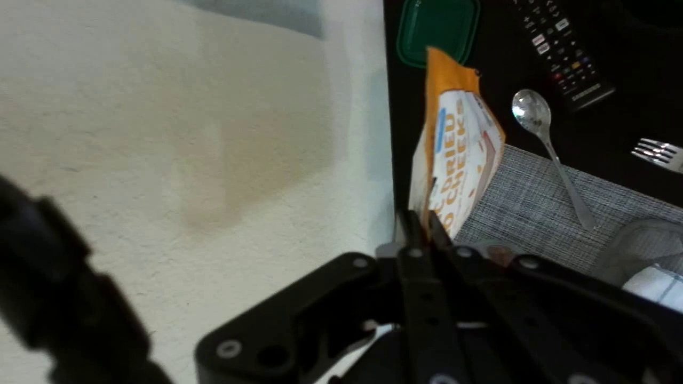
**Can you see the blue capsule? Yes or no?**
No

